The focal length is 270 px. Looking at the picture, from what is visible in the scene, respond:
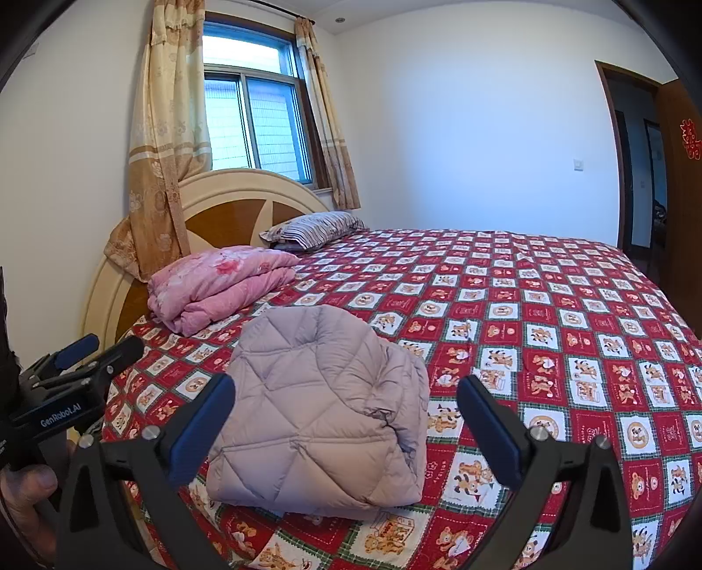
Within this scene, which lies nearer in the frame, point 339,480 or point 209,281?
point 339,480

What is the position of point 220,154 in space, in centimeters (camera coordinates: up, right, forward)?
(86.9, -73.1, 133.1)

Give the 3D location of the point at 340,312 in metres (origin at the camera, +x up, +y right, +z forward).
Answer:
(-0.021, -0.003, 0.398)

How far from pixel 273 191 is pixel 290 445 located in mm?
1559

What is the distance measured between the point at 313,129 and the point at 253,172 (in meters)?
0.812

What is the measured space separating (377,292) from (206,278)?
1.780 ft

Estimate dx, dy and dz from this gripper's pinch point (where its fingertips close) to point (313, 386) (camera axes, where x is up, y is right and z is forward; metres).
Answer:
(-0.069, -0.036, 0.180)

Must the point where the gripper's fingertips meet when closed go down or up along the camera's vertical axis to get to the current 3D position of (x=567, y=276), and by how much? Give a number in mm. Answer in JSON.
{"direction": "up", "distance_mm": 108}

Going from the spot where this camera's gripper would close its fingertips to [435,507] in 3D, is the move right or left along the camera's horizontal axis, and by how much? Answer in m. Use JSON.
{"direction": "right", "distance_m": 0.102}

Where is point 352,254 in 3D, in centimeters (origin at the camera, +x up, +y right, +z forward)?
(21.0, 4.7, 126.4)

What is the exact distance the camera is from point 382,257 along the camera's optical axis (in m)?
1.131

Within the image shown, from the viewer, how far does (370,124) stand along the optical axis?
1.969m

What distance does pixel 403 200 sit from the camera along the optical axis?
213.7 centimetres

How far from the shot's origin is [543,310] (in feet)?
1.718

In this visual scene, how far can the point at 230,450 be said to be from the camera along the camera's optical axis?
253mm

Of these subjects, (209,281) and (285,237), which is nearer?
(209,281)

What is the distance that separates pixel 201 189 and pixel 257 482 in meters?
1.321

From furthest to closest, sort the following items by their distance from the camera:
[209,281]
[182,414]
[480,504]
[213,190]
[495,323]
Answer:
1. [213,190]
2. [209,281]
3. [495,323]
4. [480,504]
5. [182,414]

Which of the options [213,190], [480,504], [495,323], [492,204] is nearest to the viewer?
[480,504]

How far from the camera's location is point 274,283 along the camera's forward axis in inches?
37.94

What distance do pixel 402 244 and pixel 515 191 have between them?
125.2 centimetres

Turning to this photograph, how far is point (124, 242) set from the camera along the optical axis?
84.0 centimetres

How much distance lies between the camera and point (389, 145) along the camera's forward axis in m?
1.984

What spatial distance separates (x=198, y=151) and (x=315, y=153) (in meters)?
1.071

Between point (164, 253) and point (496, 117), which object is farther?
point (496, 117)

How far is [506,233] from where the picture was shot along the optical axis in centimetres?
121.8

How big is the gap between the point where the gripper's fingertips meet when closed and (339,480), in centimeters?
16.0
